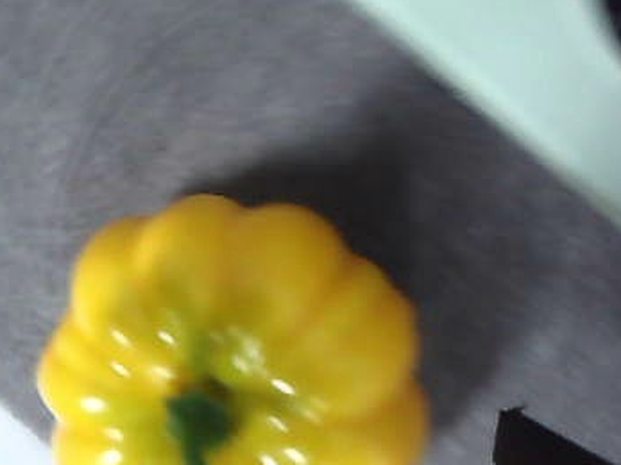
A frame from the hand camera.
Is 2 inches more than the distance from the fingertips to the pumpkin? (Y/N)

Y

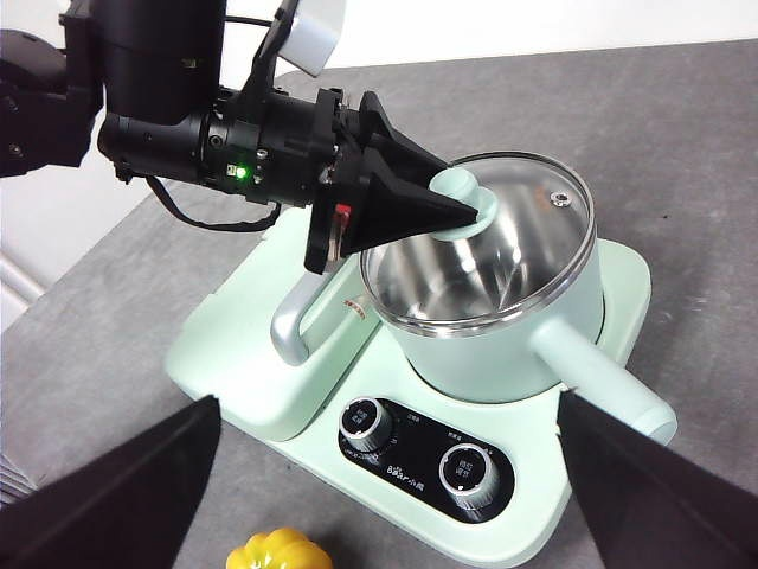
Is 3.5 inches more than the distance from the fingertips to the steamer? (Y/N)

N

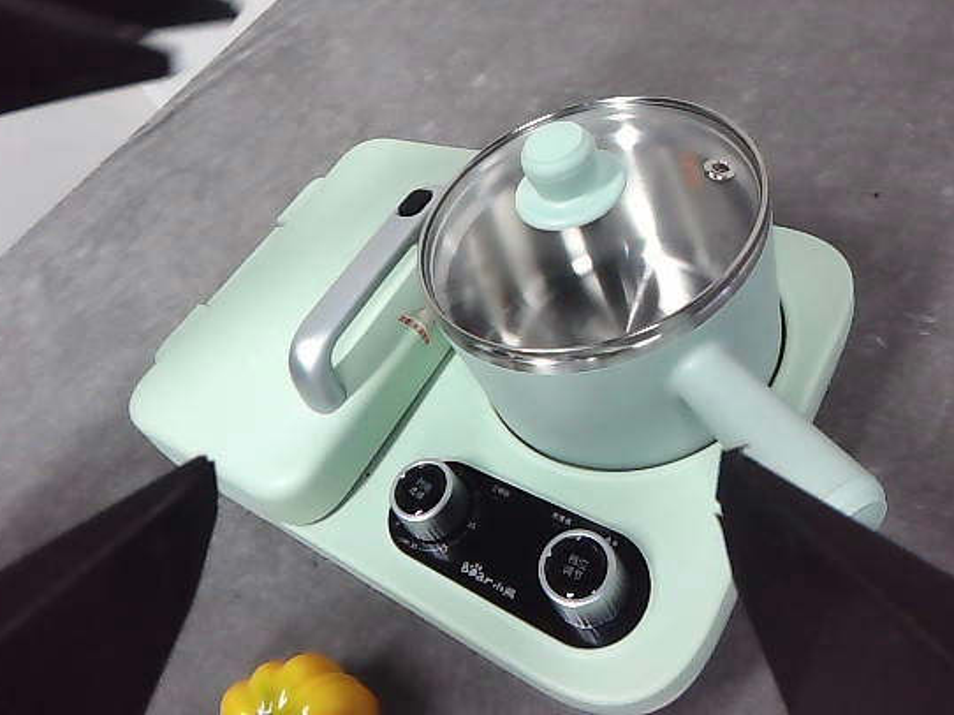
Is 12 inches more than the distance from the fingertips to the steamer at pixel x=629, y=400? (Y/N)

Y

